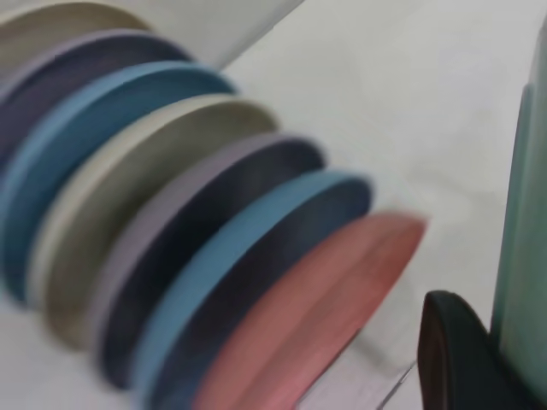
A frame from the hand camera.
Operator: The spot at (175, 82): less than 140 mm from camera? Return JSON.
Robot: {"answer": false}
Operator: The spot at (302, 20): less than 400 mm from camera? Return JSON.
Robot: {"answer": false}
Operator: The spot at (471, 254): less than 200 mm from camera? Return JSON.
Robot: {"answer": false}
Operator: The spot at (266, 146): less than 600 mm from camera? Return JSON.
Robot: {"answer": true}
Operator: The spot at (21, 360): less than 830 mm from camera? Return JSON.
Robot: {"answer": true}
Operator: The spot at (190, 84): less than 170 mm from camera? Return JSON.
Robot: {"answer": false}
